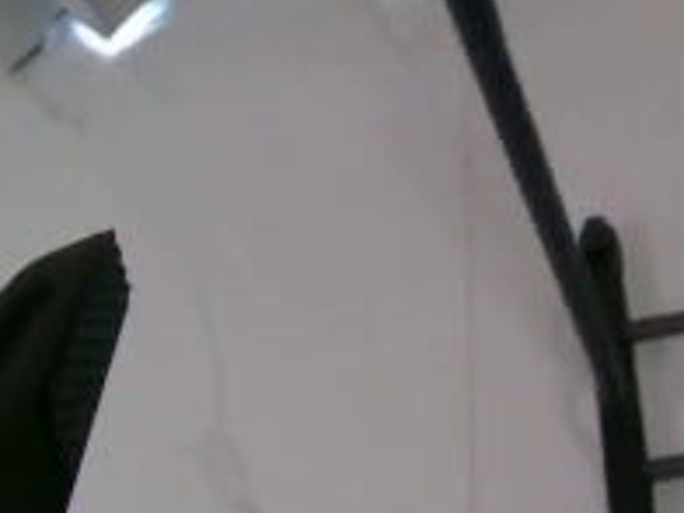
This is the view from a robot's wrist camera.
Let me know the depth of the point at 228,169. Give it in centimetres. 135.6
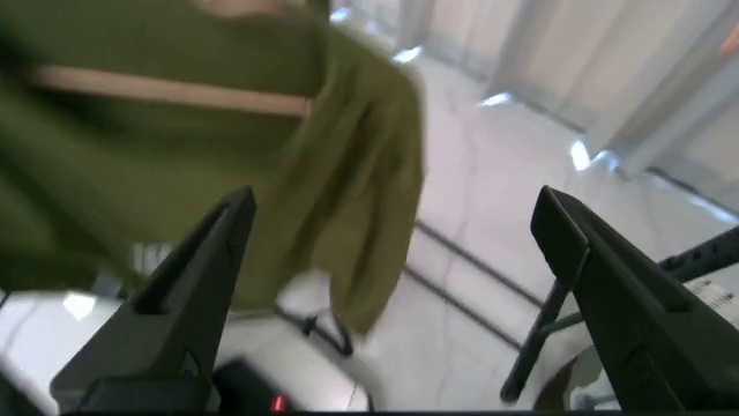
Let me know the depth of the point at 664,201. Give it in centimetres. 123.3
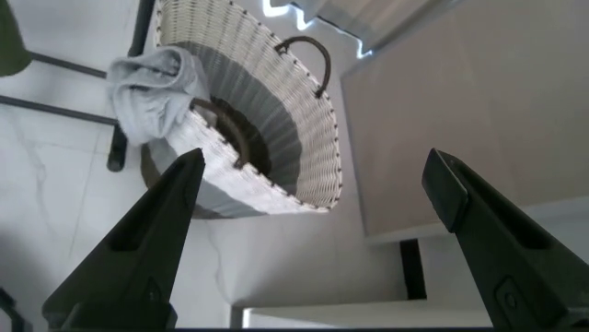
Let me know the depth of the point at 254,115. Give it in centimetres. 85.8
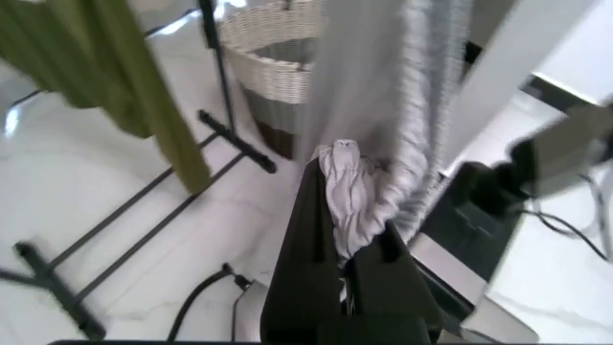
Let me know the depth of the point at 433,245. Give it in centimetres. 52.9
